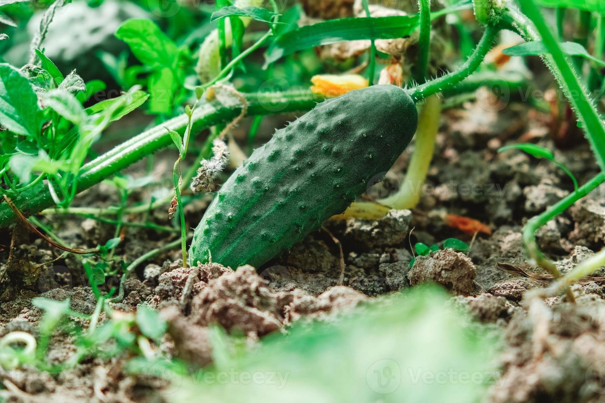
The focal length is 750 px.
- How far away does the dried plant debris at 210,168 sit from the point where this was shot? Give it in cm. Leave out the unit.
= 29.1
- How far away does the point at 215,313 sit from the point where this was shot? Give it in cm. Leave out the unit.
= 24.2
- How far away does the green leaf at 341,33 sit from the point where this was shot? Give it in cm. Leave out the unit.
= 31.8
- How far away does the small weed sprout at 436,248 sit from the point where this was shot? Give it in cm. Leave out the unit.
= 29.4
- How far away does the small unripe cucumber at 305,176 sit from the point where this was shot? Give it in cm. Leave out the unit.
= 28.8
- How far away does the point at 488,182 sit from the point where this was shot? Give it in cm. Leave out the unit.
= 36.7
